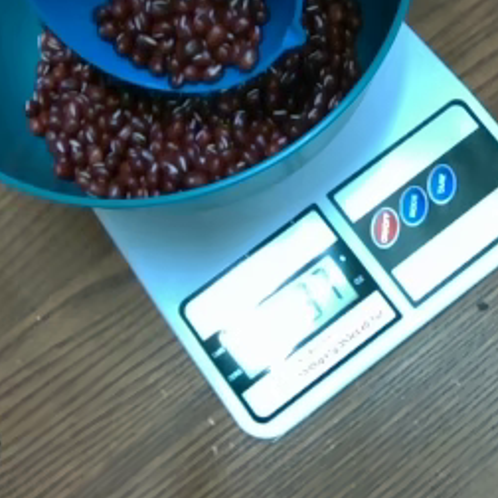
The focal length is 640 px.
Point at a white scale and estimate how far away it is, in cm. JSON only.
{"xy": [295, 277], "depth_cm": 25.2}
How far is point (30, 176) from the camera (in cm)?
20.5
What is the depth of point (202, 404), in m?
0.26
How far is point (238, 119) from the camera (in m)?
0.23
